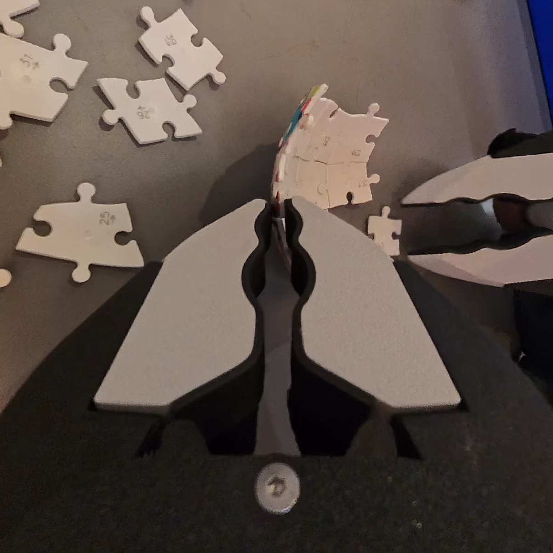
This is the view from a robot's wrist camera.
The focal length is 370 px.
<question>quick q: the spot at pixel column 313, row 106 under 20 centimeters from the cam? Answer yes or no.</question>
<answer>Yes.</answer>
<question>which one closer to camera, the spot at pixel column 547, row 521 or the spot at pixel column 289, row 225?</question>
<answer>spot at pixel column 547, row 521</answer>
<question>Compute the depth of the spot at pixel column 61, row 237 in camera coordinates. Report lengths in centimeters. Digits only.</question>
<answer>13</answer>
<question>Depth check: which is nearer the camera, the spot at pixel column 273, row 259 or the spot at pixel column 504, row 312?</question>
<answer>spot at pixel column 273, row 259</answer>
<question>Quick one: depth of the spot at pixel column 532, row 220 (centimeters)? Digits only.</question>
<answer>24</answer>
